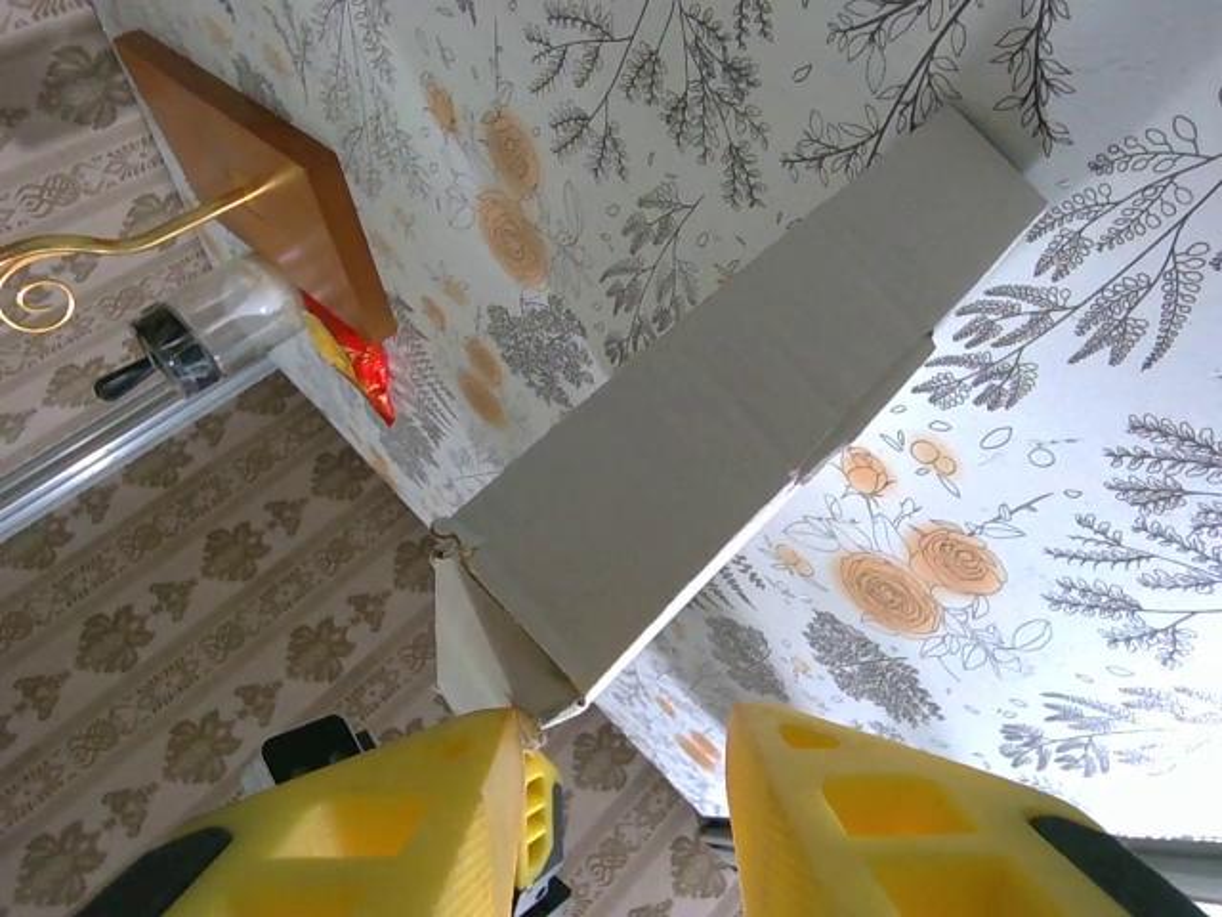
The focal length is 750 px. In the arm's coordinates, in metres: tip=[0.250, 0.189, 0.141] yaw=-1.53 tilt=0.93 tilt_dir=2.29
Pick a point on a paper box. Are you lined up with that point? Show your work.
Paper box: at (596, 535)
Where the gripper would land if lowered vertically: (1093, 256)
Error right in the picture ≈ -0.020 m
Error up in the picture ≈ 0.008 m (as if seen from straight overhead; perspective puts the point's pixel below the landing spot)
Picture right, in the arm's axes = (cos(yaw), sin(yaw)) = (cos(-1.53), sin(-1.53)) = (0.041, -0.999)
Picture up, in the arm's axes = (-sin(yaw), cos(yaw)) = (0.999, 0.041)
Move = error right * picture right + error up * picture up = -0.020 * (0.041, -0.999) + 0.008 * (0.999, 0.041) = (0.007, 0.020) m
Goal = tip + move = (0.250, 0.189) + (0.007, 0.020) = (0.257, 0.209) m
Length of the move = sqrt(0.007^2 + 0.020^2) = 0.021 m
Lined up (within 0.02 m)? 0.021 >= 0.02, so no
